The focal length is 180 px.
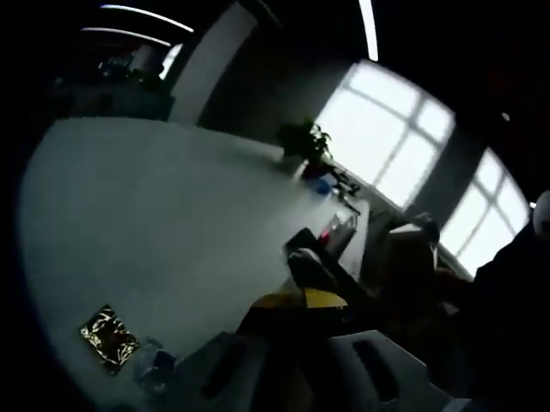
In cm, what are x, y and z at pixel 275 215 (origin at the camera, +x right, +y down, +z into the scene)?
(-4.9, 1.1, 52.4)

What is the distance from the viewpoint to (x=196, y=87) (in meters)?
1.855

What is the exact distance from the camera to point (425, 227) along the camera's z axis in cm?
19.1

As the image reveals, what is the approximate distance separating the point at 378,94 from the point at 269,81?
161.7 centimetres

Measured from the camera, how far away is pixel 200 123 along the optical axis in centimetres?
250.2

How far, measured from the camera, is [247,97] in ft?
7.956

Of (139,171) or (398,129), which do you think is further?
(398,129)

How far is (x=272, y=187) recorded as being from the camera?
0.706 meters

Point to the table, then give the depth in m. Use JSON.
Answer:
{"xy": [155, 215], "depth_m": 0.266}

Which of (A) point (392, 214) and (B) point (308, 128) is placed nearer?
(B) point (308, 128)

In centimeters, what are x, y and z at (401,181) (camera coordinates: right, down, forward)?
(142.8, -38.8, 205.8)

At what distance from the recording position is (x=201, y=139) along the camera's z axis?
0.776 metres

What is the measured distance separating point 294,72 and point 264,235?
2.732 metres

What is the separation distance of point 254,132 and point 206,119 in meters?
0.984

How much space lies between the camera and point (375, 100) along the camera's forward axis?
6.367 ft

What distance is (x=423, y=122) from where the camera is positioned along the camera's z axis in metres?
1.754

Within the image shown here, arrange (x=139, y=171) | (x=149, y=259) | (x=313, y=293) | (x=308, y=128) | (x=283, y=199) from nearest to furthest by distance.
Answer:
(x=313, y=293) < (x=149, y=259) < (x=139, y=171) < (x=283, y=199) < (x=308, y=128)

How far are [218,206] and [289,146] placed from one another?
73.5cm

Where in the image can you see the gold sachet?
(109,337)
